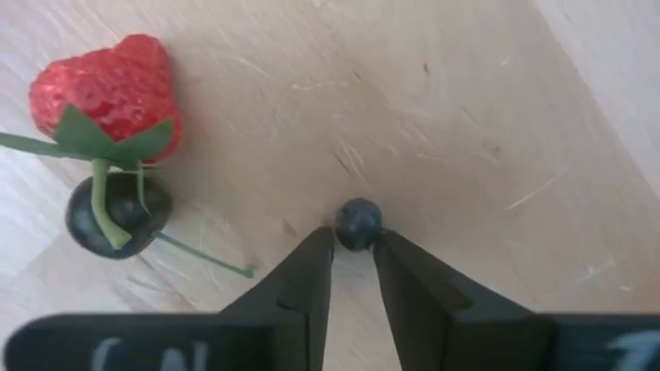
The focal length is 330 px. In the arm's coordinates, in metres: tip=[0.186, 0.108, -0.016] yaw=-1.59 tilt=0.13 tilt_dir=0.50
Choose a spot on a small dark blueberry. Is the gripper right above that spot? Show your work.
Small dark blueberry: pixel (358, 224)
Where the gripper would land: (361, 241)
Gap right in the picture ≈ -0.001 m
Gap up in the picture ≈ 0.009 m
Picture right, in the arm's axes = (cos(yaw), sin(yaw)) = (cos(-1.59), sin(-1.59)) = (-0.019, -1.000)
Picture up, in the arm's axes = (-sin(yaw), cos(yaw)) = (1.000, -0.019)
Move = gap right × picture right + gap up × picture up = -0.001 × (-0.019, -1.000) + 0.009 × (1.000, -0.019) = (0.009, 0.001) m
New position = tip + move = (0.186, 0.108) + (0.009, 0.001) = (0.195, 0.109) m
Length of the move = √(0.009² + 0.001²) = 0.009 m
Lined up (within 0.02 m)? 0.009 < 0.02, so yes
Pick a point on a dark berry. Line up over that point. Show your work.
Dark berry: pixel (119, 212)
Where the gripper would land: (361, 241)
Gap right in the picture ≈ -0.062 m
Gap up in the picture ≈ 0.018 m
Picture right, in the arm's axes = (cos(yaw), sin(yaw)) = (cos(-1.59), sin(-1.59)) = (-0.019, -1.000)
Picture up, in the arm's axes = (-sin(yaw), cos(yaw)) = (1.000, -0.019)
Move = gap right × picture right + gap up × picture up = -0.062 × (-0.019, -1.000) + 0.018 × (1.000, -0.019) = (0.019, 0.062) m
New position = tip + move = (0.186, 0.108) + (0.019, 0.062) = (0.205, 0.170) m
Length of the move = √(0.019² + 0.062²) = 0.065 m
Lined up to begin with (within 0.02 m)? 0.065 ≥ 0.02, so no
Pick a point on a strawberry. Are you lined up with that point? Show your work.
Strawberry: pixel (108, 87)
Where the gripper would land: (361, 241)
Gap right in the picture ≈ -0.060 m
Gap up in the picture ≈ 0.048 m
Picture right, in the arm's axes = (cos(yaw), sin(yaw)) = (cos(-1.59), sin(-1.59)) = (-0.019, -1.000)
Picture up, in the arm's axes = (-sin(yaw), cos(yaw)) = (1.000, -0.019)
Move = gap right × picture right + gap up × picture up = -0.060 × (-0.019, -1.000) + 0.048 × (1.000, -0.019) = (0.049, 0.059) m
New position = tip + move = (0.186, 0.108) + (0.049, 0.059) = (0.235, 0.167) m
Length of the move = √(0.049² + 0.059²) = 0.077 m
Lined up (within 0.02 m)? 0.077 ≥ 0.02, so no
